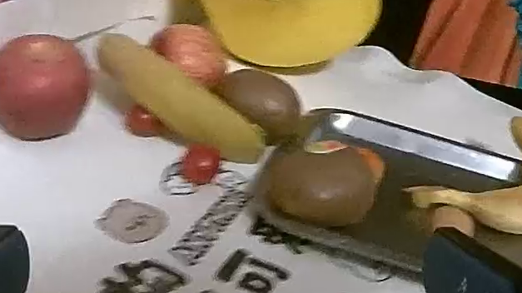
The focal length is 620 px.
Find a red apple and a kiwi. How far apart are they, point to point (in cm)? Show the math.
Red apple: pixel (37, 85), depth ≈ 35.4 cm
Kiwi: pixel (260, 96), depth ≈ 42.2 cm
Difference in the image plane ≈ 13.5 cm
Depth difference = 42.2 - 35.4 = 6.8 cm
Straight-line distance = √(difference in the image plane² + depth difference²) = √(13.5² + 6.8²) = 15.1 cm
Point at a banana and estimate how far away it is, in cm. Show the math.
Pixel: (186, 107)
Opposite edges: (98, 43), (257, 160)
Size in the image = √((257 - 98)² + (160 - 43)²) = 197 px
True size ≈ 13.5 cm
Depth = focal length × true size / size in the image = 620 × 13.5 / 197 = 42.5 cm
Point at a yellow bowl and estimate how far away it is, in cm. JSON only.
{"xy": [320, 2], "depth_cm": 52.3}
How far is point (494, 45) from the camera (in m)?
1.03
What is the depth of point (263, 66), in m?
0.60
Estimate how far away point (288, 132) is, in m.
0.43
